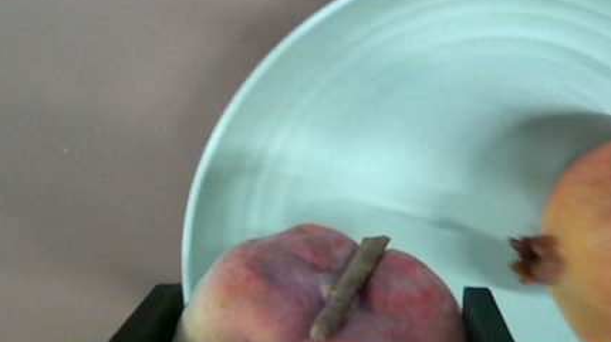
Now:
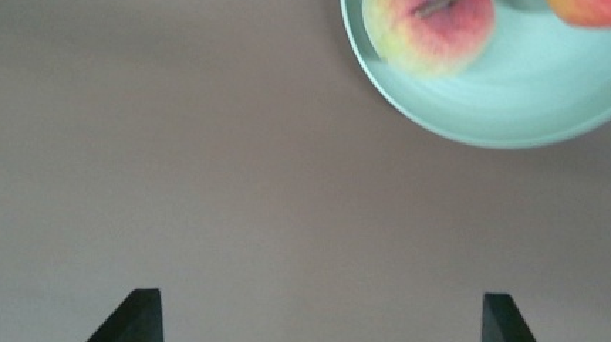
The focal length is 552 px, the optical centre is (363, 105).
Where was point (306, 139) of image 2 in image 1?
out of view
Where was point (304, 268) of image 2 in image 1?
out of view
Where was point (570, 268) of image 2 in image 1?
out of view
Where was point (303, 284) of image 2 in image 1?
out of view
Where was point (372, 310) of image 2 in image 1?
out of view
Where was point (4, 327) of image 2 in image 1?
out of view
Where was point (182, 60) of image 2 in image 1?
out of view
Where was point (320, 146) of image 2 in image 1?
out of view
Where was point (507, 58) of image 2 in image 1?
out of view
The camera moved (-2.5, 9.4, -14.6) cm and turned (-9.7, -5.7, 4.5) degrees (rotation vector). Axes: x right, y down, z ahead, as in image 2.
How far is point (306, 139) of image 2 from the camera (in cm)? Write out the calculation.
Same point in image 1: out of view, so can't triangulate
Estimated depth ≈ 42.4 cm
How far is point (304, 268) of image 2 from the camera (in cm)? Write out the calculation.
Same point in image 1: out of view, so can't triangulate
Estimated depth ≈ 47.5 cm
